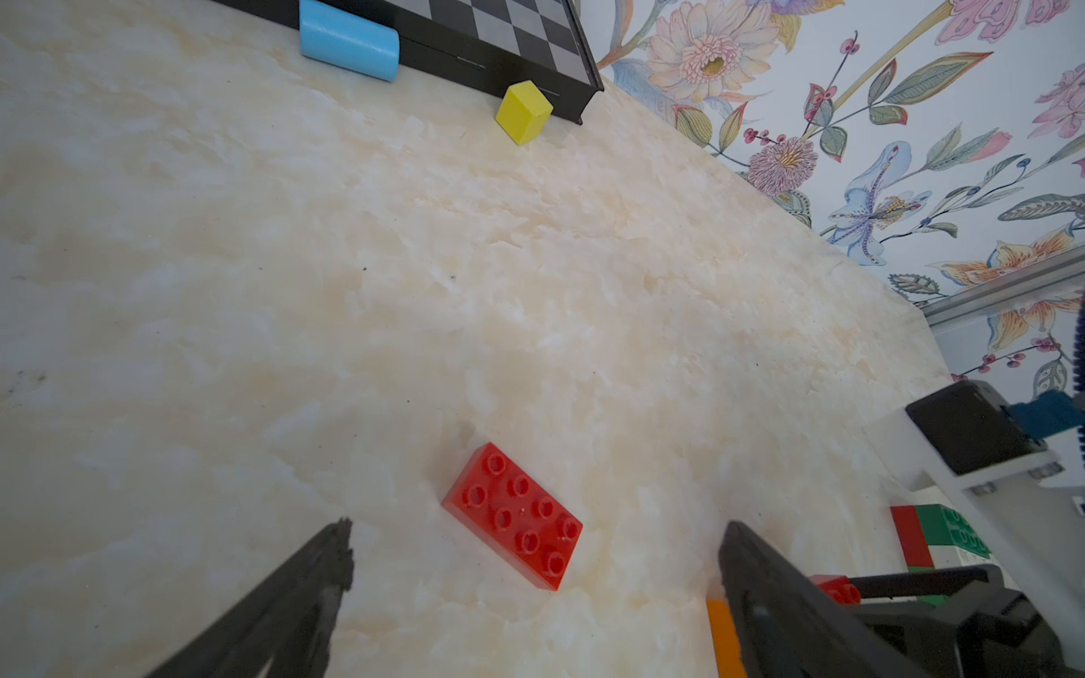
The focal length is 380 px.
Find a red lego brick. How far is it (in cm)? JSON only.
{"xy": [495, 500], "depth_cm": 17.8}
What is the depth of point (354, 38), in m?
0.24
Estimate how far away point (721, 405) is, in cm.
31.1
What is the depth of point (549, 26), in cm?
34.7
